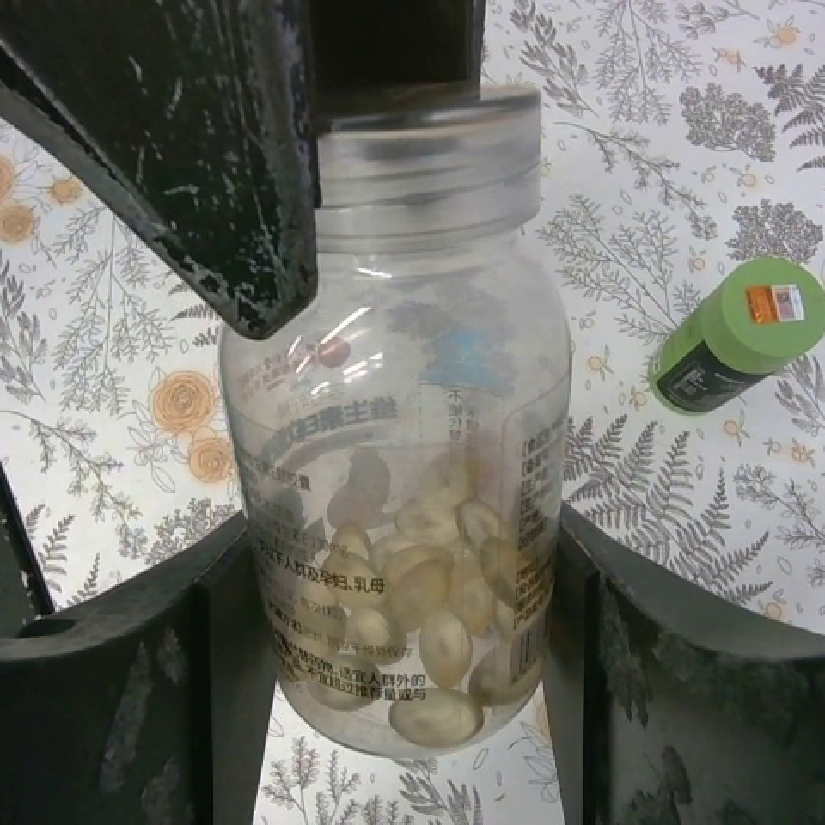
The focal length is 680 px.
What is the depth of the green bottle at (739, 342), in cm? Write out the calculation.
Physical size ≈ 4.7 cm
Opposite edges: (701, 301), (770, 374)
Size in the image = √((770 − 701)² + (374 − 301)²) = 100 px
Depth = focal length × physical size ÷ size in the image = 680 × 4.7 ÷ 100 = 32.0 cm
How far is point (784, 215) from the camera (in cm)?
43.4
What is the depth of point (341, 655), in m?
0.098
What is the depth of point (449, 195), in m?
0.085
